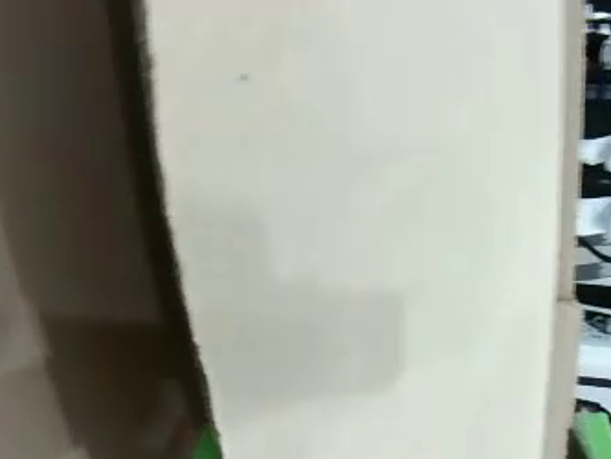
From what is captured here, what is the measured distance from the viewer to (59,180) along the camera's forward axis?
141 millimetres

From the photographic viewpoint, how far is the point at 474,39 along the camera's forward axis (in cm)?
14.8

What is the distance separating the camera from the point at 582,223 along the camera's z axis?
1.858 m

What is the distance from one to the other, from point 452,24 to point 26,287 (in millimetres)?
109

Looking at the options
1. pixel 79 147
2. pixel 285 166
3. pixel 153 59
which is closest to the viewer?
pixel 153 59

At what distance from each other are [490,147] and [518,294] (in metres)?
0.049

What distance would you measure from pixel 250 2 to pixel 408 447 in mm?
117

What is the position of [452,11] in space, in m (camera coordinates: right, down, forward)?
(0.032, -0.049, 0.141)

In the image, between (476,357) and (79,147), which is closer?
(79,147)

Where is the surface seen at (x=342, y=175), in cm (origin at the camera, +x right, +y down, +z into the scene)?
(0.7, -1.1, 13.0)

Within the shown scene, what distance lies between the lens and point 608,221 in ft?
5.888

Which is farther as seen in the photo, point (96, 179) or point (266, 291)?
point (96, 179)

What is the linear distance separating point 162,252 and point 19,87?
6.3 cm

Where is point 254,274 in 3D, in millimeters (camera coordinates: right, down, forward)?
(-10, 8, 122)

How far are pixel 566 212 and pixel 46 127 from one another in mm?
150

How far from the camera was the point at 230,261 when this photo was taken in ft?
0.385

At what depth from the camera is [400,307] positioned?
15.1cm

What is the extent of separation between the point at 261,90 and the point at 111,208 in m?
0.061

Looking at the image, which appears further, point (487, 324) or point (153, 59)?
point (487, 324)

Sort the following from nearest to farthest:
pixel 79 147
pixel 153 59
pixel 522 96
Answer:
pixel 153 59 → pixel 79 147 → pixel 522 96

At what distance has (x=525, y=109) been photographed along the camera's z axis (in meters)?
0.168

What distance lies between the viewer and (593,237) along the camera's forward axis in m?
1.880

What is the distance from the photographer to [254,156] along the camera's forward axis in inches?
4.57
